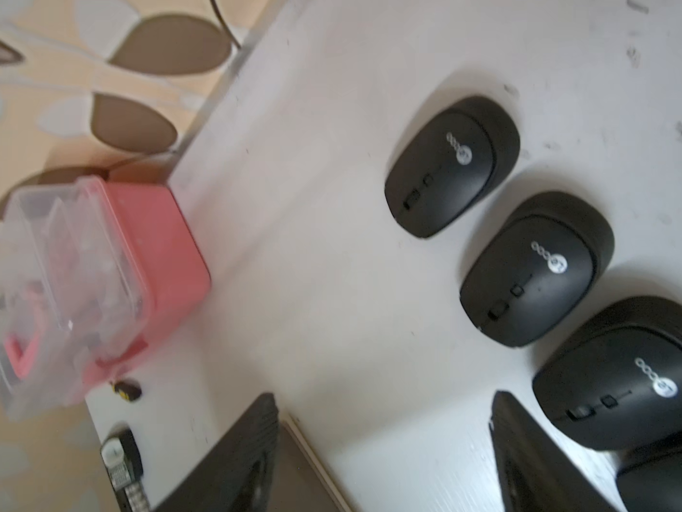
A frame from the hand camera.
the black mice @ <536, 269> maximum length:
9.4cm
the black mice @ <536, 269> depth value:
18.1cm
